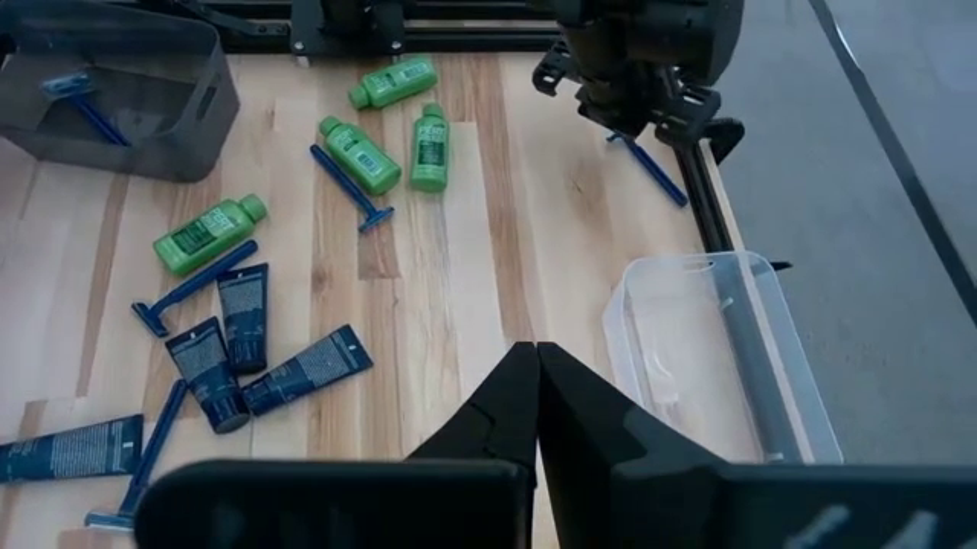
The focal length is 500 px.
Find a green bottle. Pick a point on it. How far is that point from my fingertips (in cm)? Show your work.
Where the fingertips would meet: pixel (537, 360), depth ≈ 10.9 cm
Green bottle: pixel (222, 227), depth ≈ 45.4 cm
Forward = object depth - fingertip depth = 45.4 - 10.9 = 34.5 cm
Right of the fingertips ≈ -25.6 cm
Down from the fingertips ≈ -6.3 cm
Straight-line distance = √(forward² + right² + down²) = √(34.5² + (-25.6)² + (-6.3)²) = 43.4 cm
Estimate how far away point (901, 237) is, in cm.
169.4
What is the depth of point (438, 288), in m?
0.480
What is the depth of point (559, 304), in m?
0.487
